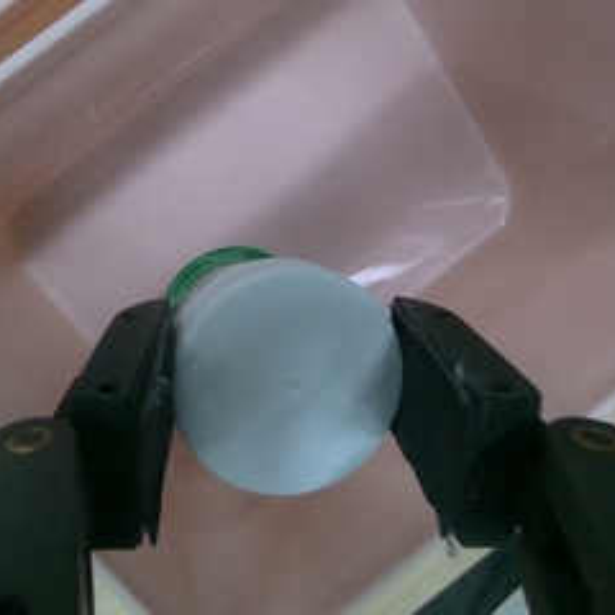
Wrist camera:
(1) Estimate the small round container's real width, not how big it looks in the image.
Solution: I'd put it at 40 mm.
